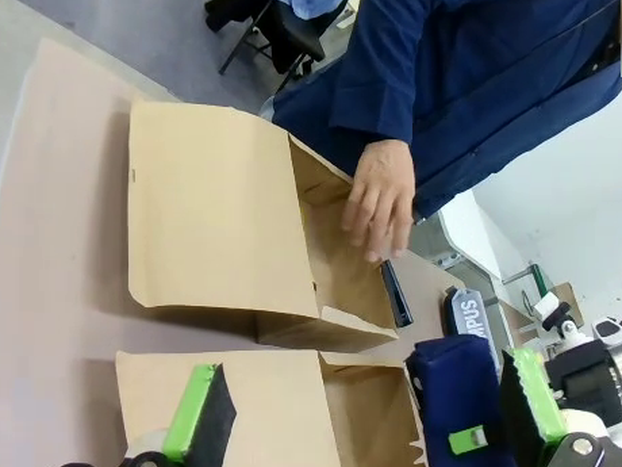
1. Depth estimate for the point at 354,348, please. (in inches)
25.5
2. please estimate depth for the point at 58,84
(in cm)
42.0
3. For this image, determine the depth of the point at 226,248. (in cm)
44.4
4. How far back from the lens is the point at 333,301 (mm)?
682
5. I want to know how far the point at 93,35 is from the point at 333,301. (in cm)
142.6
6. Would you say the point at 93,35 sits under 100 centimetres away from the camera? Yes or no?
No.
